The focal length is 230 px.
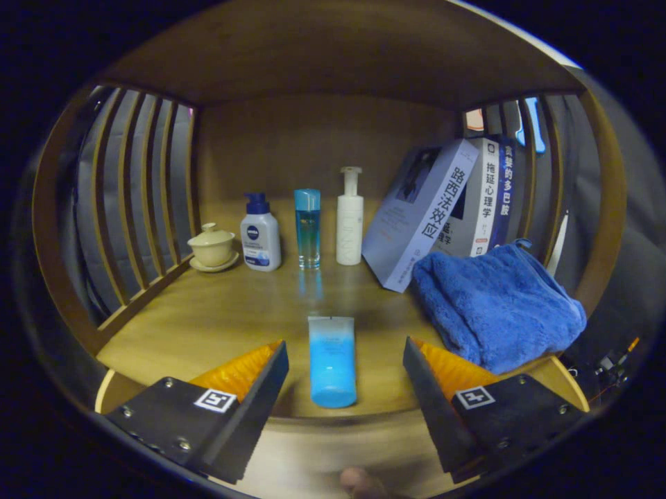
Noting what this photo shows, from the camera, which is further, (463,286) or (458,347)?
(463,286)

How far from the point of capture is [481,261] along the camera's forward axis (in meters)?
0.24

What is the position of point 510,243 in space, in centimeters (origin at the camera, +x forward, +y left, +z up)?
(24.7, -24.6, 1.3)

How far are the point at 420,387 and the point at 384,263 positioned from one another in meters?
0.23

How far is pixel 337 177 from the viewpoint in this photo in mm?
398

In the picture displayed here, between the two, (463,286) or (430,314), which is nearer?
(463,286)

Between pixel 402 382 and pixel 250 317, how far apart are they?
0.576ft

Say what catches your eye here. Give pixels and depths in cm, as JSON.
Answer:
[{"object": "wooden countertop", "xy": [205, 319], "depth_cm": 22.1}, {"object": "tall white pump bottle", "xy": [349, 218], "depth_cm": 36.4}, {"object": "blue terry towel", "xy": [499, 308], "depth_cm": 14.8}, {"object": "dark blue cap", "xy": [257, 207], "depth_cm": 32.2}, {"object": "light blue plastic tube", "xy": [331, 360], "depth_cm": 14.2}, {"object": "saucer", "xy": [216, 269], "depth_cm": 33.4}]

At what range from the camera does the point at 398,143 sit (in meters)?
0.38

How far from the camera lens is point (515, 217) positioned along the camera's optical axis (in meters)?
0.25

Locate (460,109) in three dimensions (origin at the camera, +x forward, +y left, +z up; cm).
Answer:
(32.8, -25.7, 34.2)

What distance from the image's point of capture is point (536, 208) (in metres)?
0.21

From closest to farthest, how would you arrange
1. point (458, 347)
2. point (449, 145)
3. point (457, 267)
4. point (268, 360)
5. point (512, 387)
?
point (512, 387) → point (268, 360) → point (458, 347) → point (457, 267) → point (449, 145)

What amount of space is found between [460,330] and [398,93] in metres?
0.44

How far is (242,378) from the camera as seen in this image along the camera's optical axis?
0.09 m

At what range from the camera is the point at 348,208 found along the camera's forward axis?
35.9 centimetres

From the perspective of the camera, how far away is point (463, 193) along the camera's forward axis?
0.29 metres

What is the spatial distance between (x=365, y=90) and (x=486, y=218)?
331 mm
